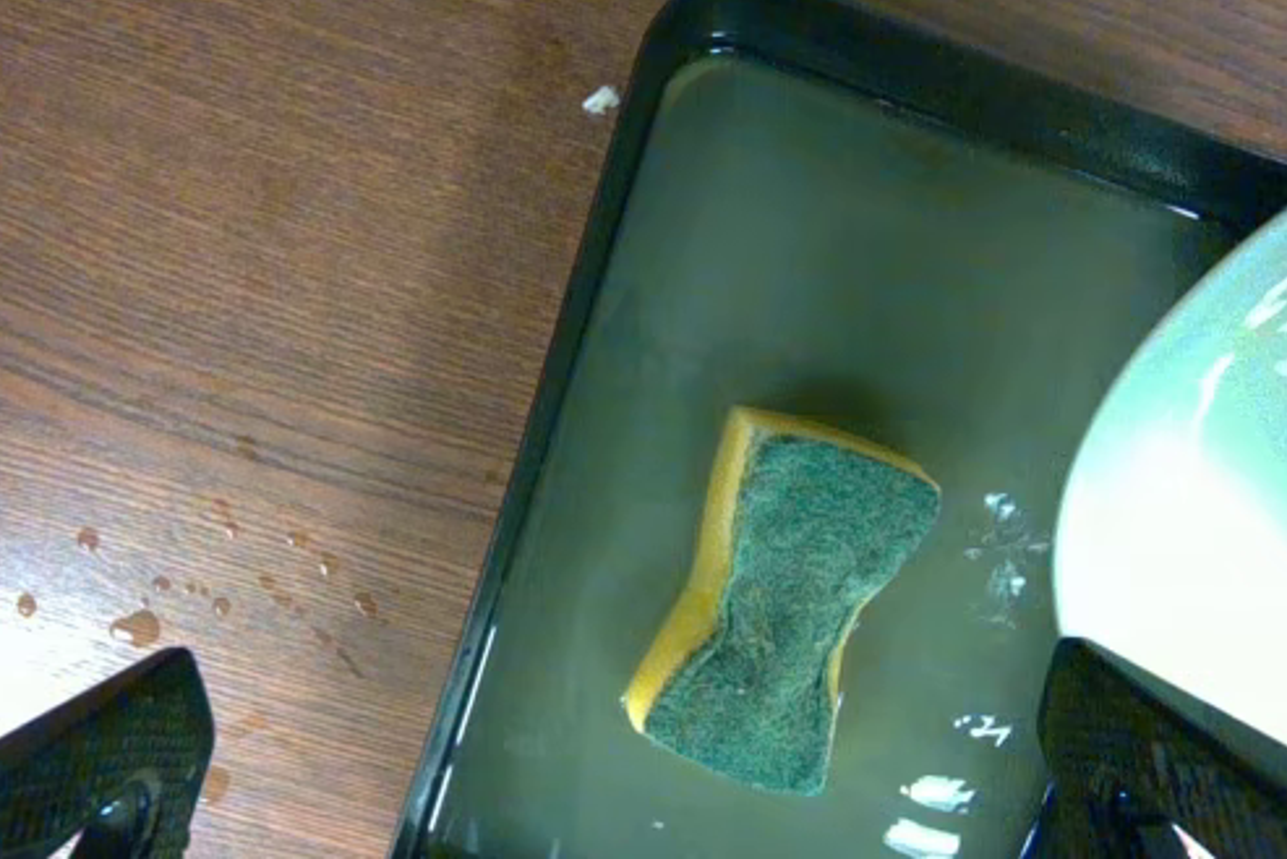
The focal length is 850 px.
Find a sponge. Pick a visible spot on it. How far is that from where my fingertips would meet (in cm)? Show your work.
Where the fingertips would meet: pixel (623, 690), depth ~ 9.5 cm
Sponge: pixel (818, 520), depth ~ 21.7 cm
Ahead = object depth - fingertip depth = 21.7 - 9.5 = 12.2 cm
Right of the fingertips ~ 4.9 cm
Down from the fingertips ~ 0.0 cm
Straight-line distance = sqrt(ahead**2 + right**2 + down**2) = sqrt(12.2**2 + 4.9**2 + 0.0**2) = 13.1 cm
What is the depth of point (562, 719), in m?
0.245
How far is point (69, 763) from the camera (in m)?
0.072
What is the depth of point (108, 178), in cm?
23.0
